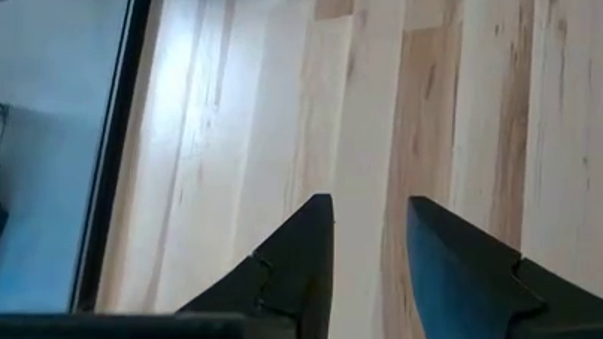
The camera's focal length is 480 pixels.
Operator: Is it pixel (573, 132) or pixel (11, 191) that's farther from the camera?
Robot: Pixel (11, 191)
Operator: What's the camera depth reading for pixel (233, 144)? Say it as you would aloud.
Robot: Seventeen inches
Operator: What is the direct line distance between pixel (573, 132) and pixel (233, 144)? Say it as you would aloud.
Robot: Eleven inches
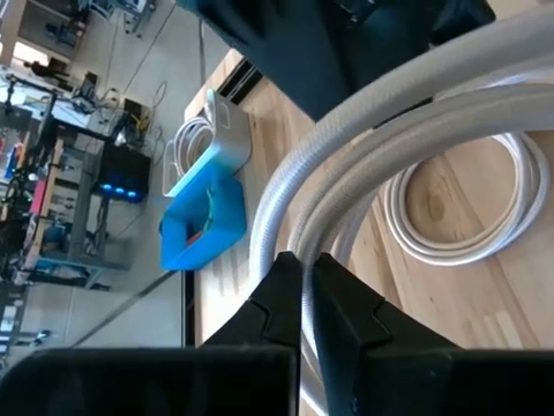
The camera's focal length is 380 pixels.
Operator: Is it pixel (236, 201) or pixel (65, 269) that's farther from the camera?
Robot: Pixel (65, 269)
Operator: What's the camera depth reading for pixel (227, 116)? Say it as you would aloud.
Robot: Twenty-six inches
Operator: What is the direct line distance between pixel (113, 195) and pixel (139, 261)? Say it as you would aloud.
Robot: Thirty inches
